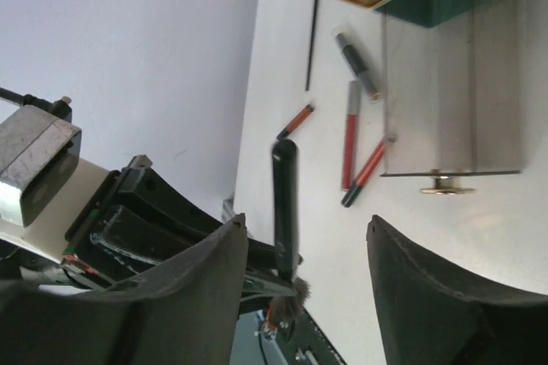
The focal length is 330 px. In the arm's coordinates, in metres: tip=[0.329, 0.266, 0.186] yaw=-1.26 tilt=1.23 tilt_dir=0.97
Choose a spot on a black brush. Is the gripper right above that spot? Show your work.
Black brush: pixel (285, 188)
Going straight down, the gripper lands at: (517, 199)
Error right in the picture ≈ 0.004 m
Error up in the picture ≈ 0.016 m
Picture right, in the arm's axes = (cos(yaw), sin(yaw)) = (cos(-1.26), sin(-1.26)) = (0.306, -0.952)
Picture up, in the arm's axes = (-sin(yaw), cos(yaw)) = (0.952, 0.306)
Move = error right · picture right + error up · picture up = 0.004 · (0.306, -0.952) + 0.016 · (0.952, 0.306) = (0.016, 0.001) m
Goal = tip + move = (0.329, 0.266) + (0.016, 0.001) = (0.345, 0.267) m
Distance to move = √(0.016² + 0.001²) = 0.016 m
Lined up (within 0.02 m)? 0.016 < 0.02, so yes
